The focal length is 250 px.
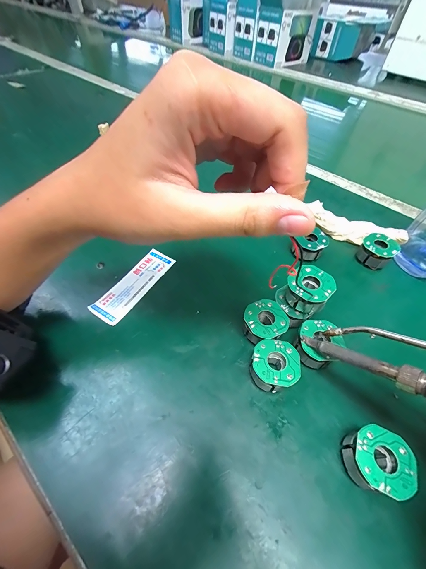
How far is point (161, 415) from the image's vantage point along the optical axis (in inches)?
6.21

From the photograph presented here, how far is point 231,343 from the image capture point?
0.189m

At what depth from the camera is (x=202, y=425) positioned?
15.5 cm

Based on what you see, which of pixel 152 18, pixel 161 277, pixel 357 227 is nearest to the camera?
pixel 161 277

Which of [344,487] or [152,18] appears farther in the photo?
[152,18]

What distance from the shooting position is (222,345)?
0.619 feet

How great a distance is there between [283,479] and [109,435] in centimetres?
10.4

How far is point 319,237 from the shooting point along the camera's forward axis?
0.238 metres

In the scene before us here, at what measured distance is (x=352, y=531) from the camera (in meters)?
0.128

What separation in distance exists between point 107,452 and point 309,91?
1.112m

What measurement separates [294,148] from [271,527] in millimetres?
178

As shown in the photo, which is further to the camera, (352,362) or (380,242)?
(380,242)

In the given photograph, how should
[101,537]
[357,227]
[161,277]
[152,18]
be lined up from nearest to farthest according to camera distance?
[101,537]
[161,277]
[357,227]
[152,18]

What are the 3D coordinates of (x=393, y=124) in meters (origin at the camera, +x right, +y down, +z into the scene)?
(0.528, -0.470, 0.732)

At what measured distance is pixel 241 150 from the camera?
0.128 m

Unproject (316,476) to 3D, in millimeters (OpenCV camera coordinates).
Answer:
(59, 109, 142)

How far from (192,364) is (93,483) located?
8.4 cm

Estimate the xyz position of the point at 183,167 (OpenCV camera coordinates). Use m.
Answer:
(-0.011, -0.045, 0.096)

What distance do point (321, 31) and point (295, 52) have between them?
0.142m

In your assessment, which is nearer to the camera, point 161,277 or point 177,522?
point 177,522

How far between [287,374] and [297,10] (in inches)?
35.54

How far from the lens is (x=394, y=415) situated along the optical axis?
16.3 cm

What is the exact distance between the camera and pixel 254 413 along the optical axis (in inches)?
6.32
